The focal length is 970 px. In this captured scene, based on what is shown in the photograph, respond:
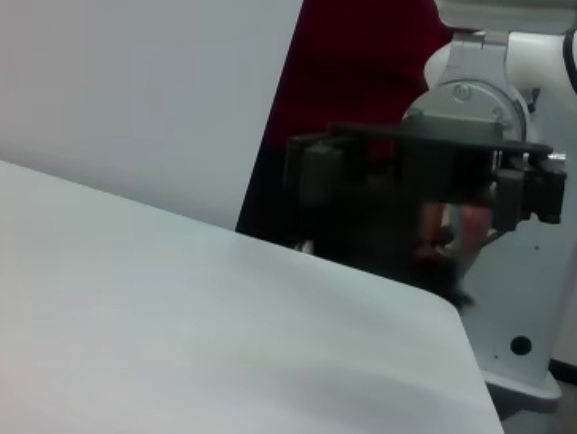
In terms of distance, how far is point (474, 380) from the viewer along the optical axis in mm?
679

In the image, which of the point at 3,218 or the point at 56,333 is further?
the point at 3,218

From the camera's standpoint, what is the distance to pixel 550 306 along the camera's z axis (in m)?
2.132

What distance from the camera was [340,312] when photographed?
0.725m

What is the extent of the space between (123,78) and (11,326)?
13.81 inches

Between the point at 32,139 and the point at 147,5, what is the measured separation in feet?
0.516

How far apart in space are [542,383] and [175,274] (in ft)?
5.391

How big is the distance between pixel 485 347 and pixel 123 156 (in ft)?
4.826

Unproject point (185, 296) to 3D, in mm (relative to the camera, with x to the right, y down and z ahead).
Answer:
(-70, 54, 657)

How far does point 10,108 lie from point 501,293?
1490 mm

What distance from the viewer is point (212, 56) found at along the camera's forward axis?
0.832 m

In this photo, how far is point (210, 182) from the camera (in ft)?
2.828

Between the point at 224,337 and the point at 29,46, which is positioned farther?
the point at 29,46

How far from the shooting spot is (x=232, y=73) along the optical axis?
83.7 centimetres

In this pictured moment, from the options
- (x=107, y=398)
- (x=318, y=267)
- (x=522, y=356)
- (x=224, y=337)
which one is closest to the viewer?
(x=107, y=398)

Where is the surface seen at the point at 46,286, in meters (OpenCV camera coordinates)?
(-0.152, 0.044, 0.604)

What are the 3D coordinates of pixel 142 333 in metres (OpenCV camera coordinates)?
(-0.088, 0.070, 0.580)

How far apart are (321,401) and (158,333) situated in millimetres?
106

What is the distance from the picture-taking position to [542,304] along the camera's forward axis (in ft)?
6.994

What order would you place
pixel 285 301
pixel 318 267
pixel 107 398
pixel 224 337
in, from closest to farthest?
1. pixel 107 398
2. pixel 224 337
3. pixel 285 301
4. pixel 318 267

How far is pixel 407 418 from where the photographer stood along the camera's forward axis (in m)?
0.584

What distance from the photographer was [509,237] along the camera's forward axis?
2093mm

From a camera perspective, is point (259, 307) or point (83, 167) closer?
point (259, 307)
